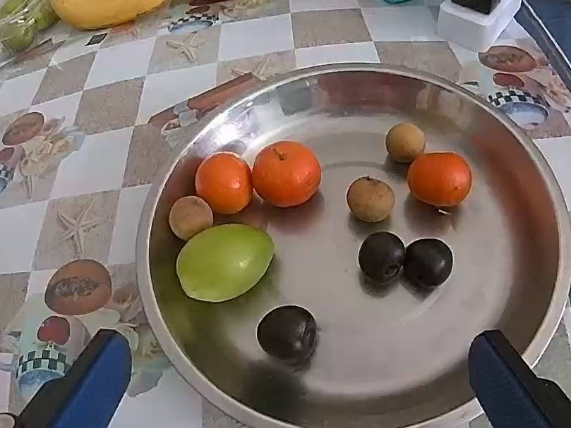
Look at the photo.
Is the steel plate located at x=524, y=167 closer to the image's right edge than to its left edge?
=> yes
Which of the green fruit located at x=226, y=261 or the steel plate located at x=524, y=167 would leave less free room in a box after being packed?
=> the steel plate
